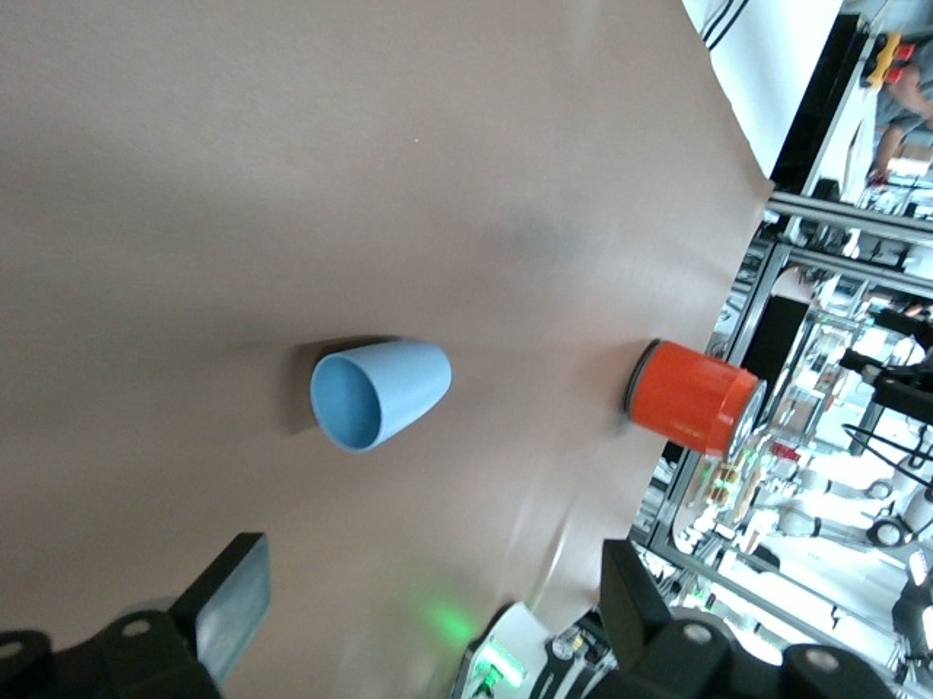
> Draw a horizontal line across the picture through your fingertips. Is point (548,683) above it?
No
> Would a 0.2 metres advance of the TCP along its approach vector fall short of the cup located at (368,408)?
Yes
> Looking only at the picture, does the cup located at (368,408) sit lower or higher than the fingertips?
Higher
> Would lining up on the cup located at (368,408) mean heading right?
No
